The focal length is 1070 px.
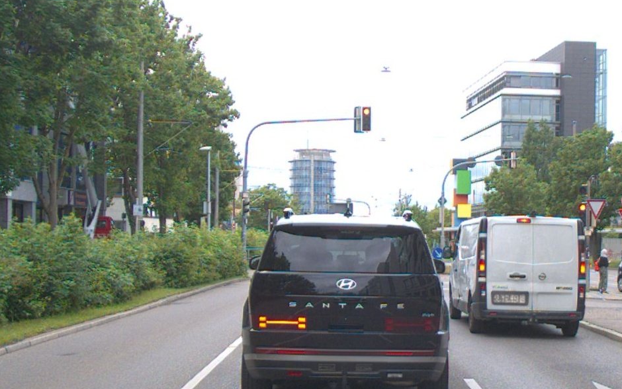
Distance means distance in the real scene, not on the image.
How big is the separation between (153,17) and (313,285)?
1919 inches

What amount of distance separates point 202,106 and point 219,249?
95.6ft

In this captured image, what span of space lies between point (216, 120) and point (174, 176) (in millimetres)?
4552

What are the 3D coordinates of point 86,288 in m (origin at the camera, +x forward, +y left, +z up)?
(21.05, 4.34, -1.75)

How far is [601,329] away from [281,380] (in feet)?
36.6

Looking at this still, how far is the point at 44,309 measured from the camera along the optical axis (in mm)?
18796

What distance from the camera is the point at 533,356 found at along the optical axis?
46.2 ft

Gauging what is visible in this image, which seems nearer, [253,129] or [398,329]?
[398,329]

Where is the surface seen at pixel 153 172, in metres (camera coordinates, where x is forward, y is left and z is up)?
(60.30, 8.69, 1.11)

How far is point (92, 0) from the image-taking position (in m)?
33.1

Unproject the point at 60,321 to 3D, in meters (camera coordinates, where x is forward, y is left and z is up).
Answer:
(19.00, 4.37, -2.12)

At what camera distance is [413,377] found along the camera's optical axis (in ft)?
28.5

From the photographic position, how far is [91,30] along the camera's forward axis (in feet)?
108

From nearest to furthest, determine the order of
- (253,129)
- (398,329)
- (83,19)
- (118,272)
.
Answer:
(398,329) → (118,272) → (83,19) → (253,129)

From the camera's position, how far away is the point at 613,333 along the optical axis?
17322mm

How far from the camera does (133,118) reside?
191 ft

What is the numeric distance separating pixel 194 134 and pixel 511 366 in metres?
51.3

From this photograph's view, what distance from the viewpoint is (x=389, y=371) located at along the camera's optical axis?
8.66 metres

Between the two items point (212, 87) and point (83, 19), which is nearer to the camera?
point (83, 19)

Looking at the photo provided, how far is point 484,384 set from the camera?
11196 mm

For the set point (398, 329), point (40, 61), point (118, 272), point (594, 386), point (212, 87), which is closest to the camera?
point (398, 329)

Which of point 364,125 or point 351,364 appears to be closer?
point 351,364

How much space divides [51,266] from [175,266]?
452 inches
